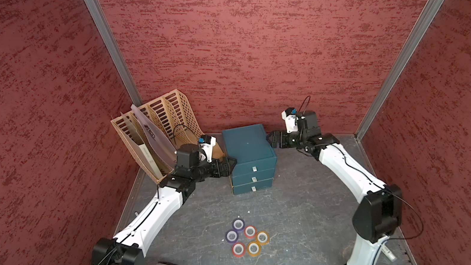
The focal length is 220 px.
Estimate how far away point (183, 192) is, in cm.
58.6
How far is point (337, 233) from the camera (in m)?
0.889
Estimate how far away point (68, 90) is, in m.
0.679
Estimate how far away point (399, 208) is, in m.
0.503
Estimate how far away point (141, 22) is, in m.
0.818
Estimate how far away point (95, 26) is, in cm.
80.0
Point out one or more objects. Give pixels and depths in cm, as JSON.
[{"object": "teal three drawer cabinet", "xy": [253, 170], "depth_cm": 85.0}, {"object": "beige plastic file organizer", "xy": [154, 135], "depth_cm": 107.1}, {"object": "grey translucent folder", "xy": [166, 150], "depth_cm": 114.8}, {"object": "white beige paper folder", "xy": [139, 141], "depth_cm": 78.6}]
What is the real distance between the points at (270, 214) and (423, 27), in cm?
93.4
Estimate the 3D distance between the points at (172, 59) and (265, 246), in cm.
86.8
